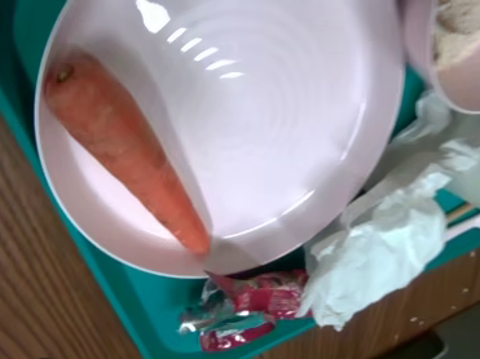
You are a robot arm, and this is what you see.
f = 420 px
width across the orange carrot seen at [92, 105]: 2.5 cm
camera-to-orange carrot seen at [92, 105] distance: 15.7 cm
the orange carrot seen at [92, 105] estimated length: 8.9 cm
